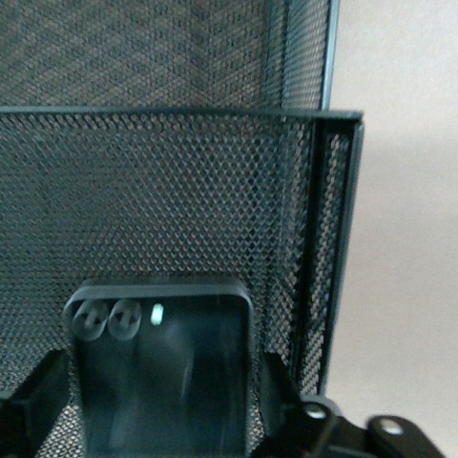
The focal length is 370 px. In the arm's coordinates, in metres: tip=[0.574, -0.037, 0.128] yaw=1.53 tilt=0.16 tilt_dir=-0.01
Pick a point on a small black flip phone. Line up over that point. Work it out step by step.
Small black flip phone: at (162, 373)
Where the gripper would land: (168, 364)
Error right in the picture: about 0.000 m
Error up in the picture: about 0.011 m, ignoring height (the point only appears below the landing spot because of the viewpoint)
Picture right, in the arm's axes = (cos(yaw), sin(yaw)) = (cos(1.53), sin(1.53)) = (0.041, 0.999)
Picture up, in the arm's axes = (-sin(yaw), cos(yaw)) = (-0.999, 0.041)
Move = error right * picture right + error up * picture up = 0.000 * (0.041, 0.999) + 0.011 * (-0.999, 0.041) = (-0.011, 0.000) m
Target = tip + move = (0.574, -0.037) + (-0.011, 0.000) = (0.563, -0.037) m
Length of the move = sqrt((-0.011)^2 + 0.000^2) = 0.011 m
Already lined up (within 0.02 m)? 0.011 < 0.02, so yes
